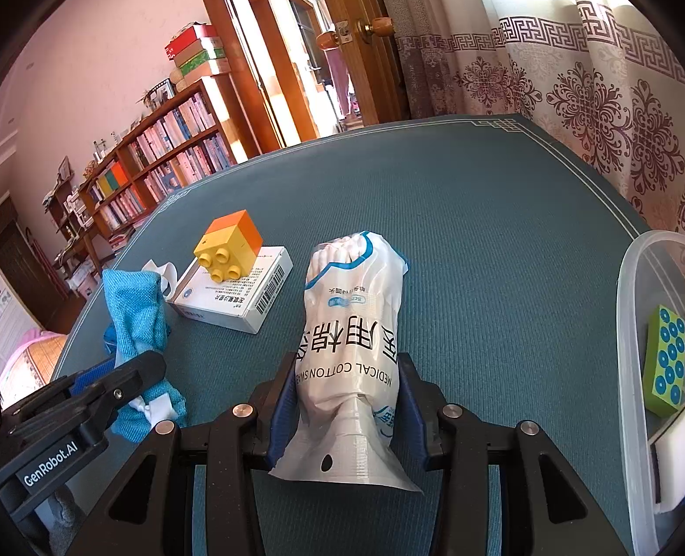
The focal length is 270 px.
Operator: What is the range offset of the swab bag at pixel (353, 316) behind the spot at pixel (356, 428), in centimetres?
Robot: 3.1 centimetres
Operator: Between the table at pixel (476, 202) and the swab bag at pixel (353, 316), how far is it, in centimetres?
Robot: 16.4 centimetres
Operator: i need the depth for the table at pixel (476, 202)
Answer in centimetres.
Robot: 19.9 centimetres
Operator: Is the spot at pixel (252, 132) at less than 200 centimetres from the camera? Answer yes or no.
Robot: yes
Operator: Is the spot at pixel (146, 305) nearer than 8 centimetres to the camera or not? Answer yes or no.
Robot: no
